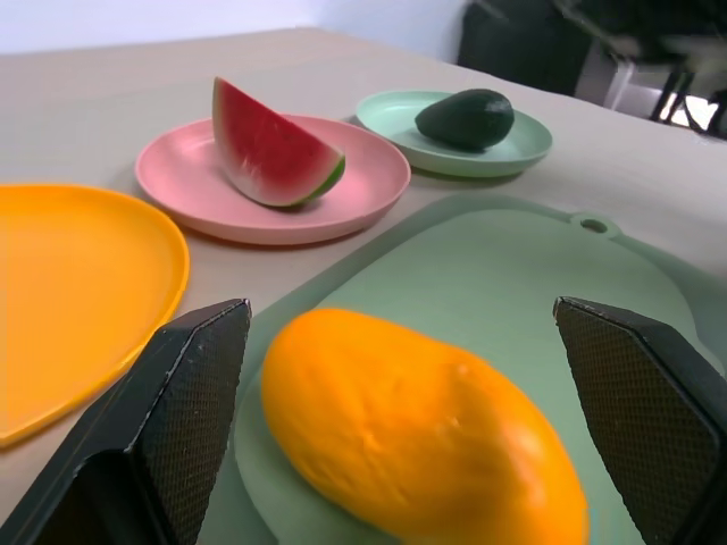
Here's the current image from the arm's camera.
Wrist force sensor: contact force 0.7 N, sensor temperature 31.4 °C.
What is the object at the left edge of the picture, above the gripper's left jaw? It is an orange-yellow plate.
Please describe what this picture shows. A gripper is positioned around an orange-yellow, fruit-like object on a green mat, with coloured plates, a watermelon slice and a dark avocado on the table beyond.
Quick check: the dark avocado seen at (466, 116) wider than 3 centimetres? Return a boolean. true
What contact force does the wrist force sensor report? The wrist force sensor reports a contact force of 0.7 N.
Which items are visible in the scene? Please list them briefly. Orange-yellow fruit-like object, watermelon slice, avocado, three plates, green mat, table, gripper jaws.
